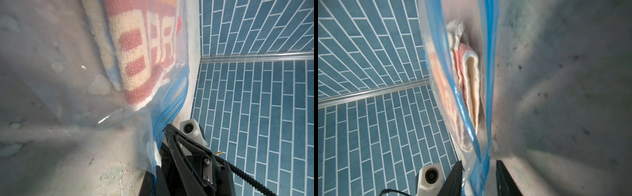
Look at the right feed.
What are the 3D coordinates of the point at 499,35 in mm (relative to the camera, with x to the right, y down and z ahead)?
(16, -44, 78)

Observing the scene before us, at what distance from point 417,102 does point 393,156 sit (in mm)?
289

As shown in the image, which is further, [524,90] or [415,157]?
[415,157]

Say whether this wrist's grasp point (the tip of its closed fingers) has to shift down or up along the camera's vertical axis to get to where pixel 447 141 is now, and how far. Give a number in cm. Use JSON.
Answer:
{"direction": "down", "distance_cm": 16.7}

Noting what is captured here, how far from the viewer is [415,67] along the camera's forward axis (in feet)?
2.08

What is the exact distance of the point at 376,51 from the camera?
477mm

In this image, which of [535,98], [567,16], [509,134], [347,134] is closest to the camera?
[567,16]

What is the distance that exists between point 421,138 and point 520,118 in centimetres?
65.6

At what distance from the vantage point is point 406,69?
0.62m

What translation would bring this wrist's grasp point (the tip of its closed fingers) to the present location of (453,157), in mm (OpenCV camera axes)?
(-128, 241, 516)

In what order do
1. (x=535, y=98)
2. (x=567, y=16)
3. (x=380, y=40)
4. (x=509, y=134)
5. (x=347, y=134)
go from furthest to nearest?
1. (x=347, y=134)
2. (x=380, y=40)
3. (x=509, y=134)
4. (x=535, y=98)
5. (x=567, y=16)

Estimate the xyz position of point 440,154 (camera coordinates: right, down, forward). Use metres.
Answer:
(-0.198, 0.270, 0.606)

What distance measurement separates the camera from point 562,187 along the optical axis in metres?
0.07

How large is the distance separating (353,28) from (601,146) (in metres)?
0.65

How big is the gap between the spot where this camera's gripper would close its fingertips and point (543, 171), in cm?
5.0

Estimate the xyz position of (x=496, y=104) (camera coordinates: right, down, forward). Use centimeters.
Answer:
(1.9, 0.3, 10.8)

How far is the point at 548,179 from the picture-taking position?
0.07 m

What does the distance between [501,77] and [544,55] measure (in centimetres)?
3.7

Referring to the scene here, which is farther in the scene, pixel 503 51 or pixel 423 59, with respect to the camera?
pixel 423 59

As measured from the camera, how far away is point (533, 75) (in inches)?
2.49

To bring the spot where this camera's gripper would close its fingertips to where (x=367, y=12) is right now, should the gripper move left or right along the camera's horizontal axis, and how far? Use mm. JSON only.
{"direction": "left", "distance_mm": 366}

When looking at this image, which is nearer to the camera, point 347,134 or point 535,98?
point 535,98

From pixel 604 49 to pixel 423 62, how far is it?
2.341ft

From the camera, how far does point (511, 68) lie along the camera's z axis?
0.08 metres

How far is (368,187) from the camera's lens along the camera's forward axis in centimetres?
48.5

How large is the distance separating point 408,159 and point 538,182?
65.7 cm

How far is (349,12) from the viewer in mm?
353
